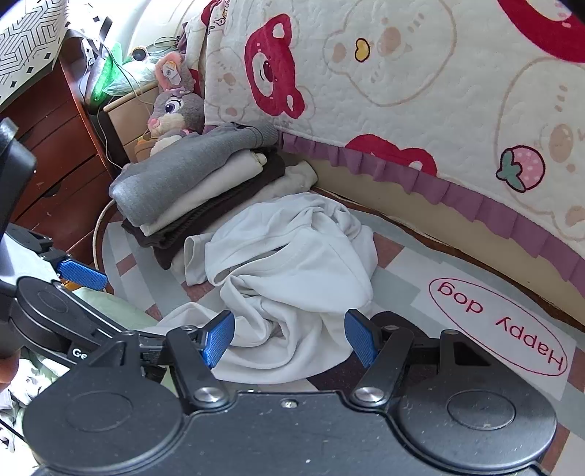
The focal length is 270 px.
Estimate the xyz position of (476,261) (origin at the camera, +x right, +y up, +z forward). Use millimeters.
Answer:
(323, -13, 386)

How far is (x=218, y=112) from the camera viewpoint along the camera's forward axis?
0.67m

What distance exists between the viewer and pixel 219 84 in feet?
2.10

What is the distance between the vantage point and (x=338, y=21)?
0.32 m

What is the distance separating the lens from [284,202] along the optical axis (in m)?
0.47

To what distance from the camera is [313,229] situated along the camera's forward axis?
0.40 m

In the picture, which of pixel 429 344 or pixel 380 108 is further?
pixel 380 108

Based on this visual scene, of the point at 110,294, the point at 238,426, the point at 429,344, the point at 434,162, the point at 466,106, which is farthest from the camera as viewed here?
the point at 110,294

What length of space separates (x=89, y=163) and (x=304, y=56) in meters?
0.60

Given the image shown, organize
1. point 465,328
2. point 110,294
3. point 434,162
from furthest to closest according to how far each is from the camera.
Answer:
point 110,294, point 434,162, point 465,328

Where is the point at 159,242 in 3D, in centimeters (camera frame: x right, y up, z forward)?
(-23.3, 2.0, 45.3)

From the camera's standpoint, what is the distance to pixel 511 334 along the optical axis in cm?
27.9

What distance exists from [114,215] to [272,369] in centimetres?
62.0

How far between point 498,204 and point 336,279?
266 millimetres

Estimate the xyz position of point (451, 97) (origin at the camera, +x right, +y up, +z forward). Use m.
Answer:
(0.220, 0.210, 0.274)

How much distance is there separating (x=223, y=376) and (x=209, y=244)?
206mm

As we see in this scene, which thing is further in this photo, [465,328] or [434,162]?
[434,162]

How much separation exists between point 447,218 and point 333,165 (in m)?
0.26

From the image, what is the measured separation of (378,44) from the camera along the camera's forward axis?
301 mm

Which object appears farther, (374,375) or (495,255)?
(495,255)

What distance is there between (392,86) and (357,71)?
6.9 cm

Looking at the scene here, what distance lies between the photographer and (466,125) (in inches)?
11.02

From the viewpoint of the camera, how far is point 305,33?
380 mm
